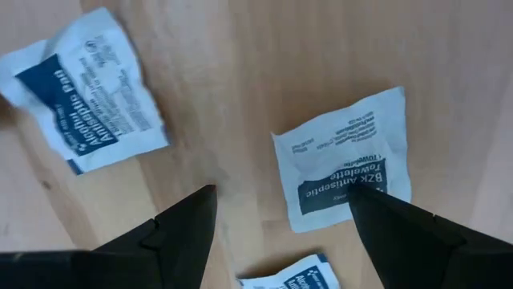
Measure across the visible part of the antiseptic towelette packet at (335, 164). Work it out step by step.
Physical size: about 4.7 cm
Edges: (281, 181), (406, 143)
Size in the image = sqrt((406 - 281)^2 + (181 - 143)^2) = 131 px
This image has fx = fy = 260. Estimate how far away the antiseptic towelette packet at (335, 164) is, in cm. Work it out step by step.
Distance from the camera = focal length * physical size / size in the image = 260 * 4.7 / 131 = 9.3 cm
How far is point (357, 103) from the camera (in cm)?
8.7
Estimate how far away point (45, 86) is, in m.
0.086
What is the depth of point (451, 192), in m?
0.101
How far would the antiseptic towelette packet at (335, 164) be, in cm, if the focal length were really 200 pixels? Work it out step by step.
Distance from the camera = focal length * physical size / size in the image = 200 * 4.7 / 131 = 7.2 cm
